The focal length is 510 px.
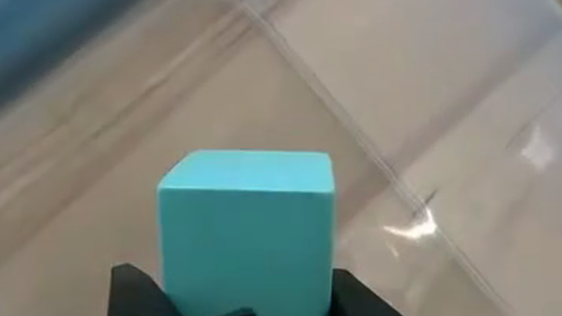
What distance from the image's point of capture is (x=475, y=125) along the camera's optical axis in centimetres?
16.7

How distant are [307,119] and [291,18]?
33 millimetres

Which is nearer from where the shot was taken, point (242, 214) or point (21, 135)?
point (242, 214)

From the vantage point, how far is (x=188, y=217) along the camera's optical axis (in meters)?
0.080

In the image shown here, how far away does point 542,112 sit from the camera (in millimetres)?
170

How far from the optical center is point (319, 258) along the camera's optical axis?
82 millimetres

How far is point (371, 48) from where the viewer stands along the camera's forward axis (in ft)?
0.552

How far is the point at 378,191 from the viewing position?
159 millimetres

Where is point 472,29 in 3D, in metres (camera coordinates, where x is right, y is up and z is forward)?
(0.063, 0.042, 0.174)

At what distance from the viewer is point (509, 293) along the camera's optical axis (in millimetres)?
157

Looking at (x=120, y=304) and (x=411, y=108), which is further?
(x=411, y=108)

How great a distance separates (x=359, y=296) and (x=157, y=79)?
0.100 meters

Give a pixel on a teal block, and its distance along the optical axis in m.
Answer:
(245, 277), 0.082 m

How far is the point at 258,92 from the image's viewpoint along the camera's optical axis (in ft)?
0.528

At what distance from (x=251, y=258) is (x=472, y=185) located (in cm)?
10.5

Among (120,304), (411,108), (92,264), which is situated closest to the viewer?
(120,304)

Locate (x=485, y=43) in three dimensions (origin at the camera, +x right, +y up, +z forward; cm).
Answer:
(6.7, 3.7, 17.3)
